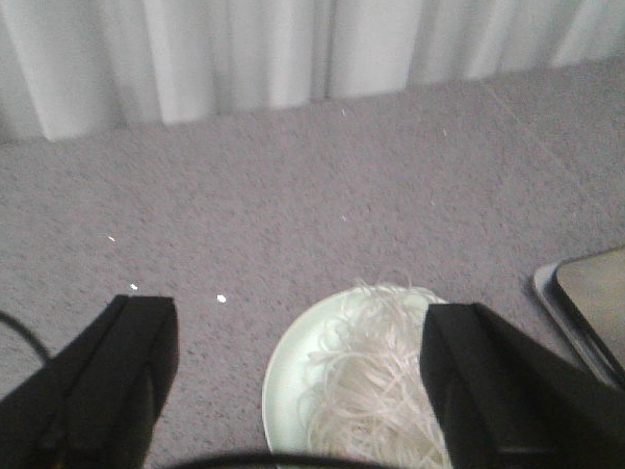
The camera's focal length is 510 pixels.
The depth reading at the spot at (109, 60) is 55cm.
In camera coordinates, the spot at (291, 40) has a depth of 55cm.
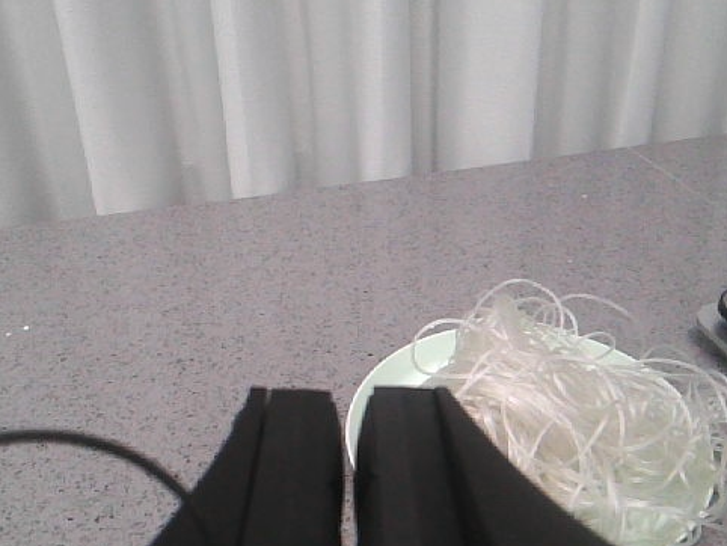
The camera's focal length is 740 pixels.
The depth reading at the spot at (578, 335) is 49cm.
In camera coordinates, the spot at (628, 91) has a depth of 75cm.
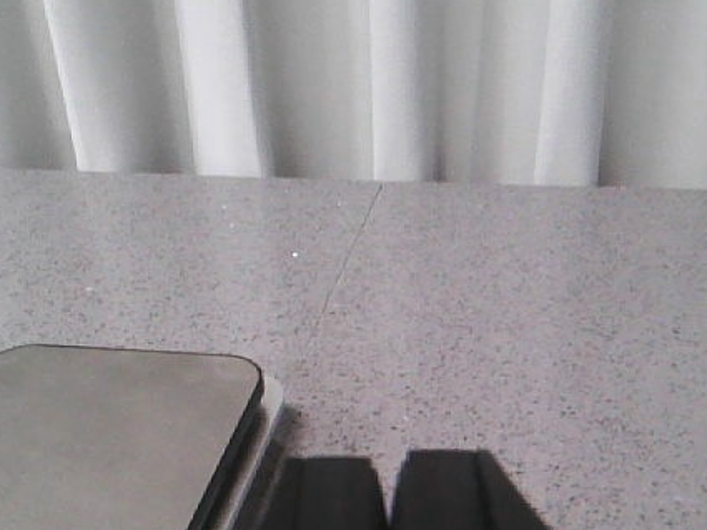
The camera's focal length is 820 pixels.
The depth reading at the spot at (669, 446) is 37cm.
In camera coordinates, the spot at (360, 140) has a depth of 68cm.
